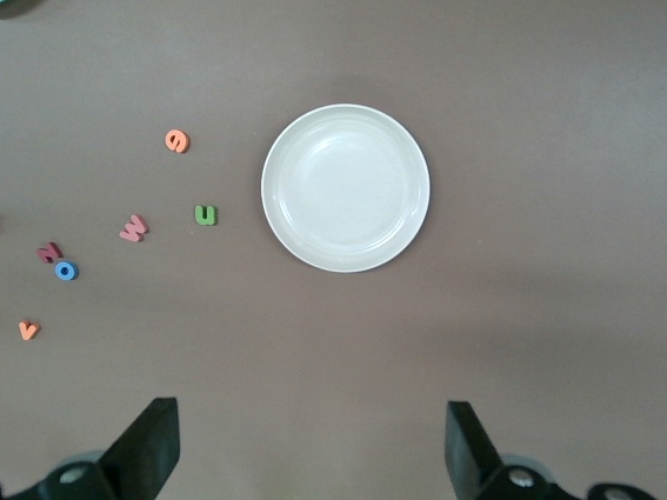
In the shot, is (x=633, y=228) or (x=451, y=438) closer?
(x=451, y=438)

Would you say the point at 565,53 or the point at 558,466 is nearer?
the point at 565,53

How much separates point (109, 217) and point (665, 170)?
69.0 cm

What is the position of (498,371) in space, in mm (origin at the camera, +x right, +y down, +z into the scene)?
(218, 161, 597)

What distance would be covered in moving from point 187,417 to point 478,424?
1.970 feet

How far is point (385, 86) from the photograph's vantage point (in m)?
0.53

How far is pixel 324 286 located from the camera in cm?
59.0

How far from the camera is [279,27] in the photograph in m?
0.53

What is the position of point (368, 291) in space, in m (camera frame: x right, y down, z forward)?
(0.046, 0.053, 0.587)

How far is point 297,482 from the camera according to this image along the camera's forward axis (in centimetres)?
65.5

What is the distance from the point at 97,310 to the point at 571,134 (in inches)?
25.41

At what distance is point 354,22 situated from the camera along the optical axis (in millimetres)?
519

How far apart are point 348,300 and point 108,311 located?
0.32 meters

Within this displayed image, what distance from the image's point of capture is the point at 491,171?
54.4 cm

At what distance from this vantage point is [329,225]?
0.57 meters

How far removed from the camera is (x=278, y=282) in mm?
593

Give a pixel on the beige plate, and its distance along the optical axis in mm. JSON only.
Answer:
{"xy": [346, 187], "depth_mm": 555}

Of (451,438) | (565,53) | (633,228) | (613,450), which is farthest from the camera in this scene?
(613,450)
